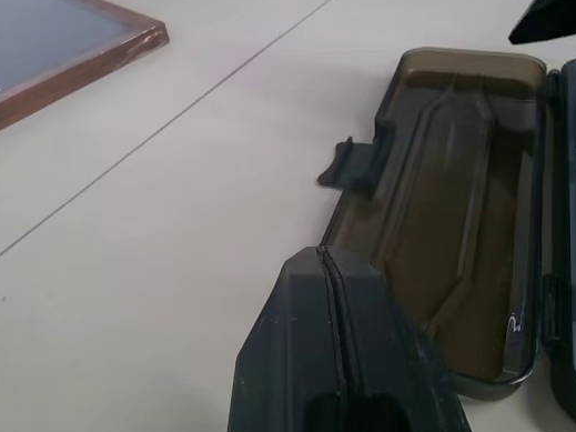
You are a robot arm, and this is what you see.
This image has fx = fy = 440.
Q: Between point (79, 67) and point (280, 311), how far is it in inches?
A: About 12.5 inches.
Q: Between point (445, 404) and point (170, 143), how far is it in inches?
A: About 9.6 inches.
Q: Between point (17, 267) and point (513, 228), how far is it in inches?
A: About 9.1 inches.
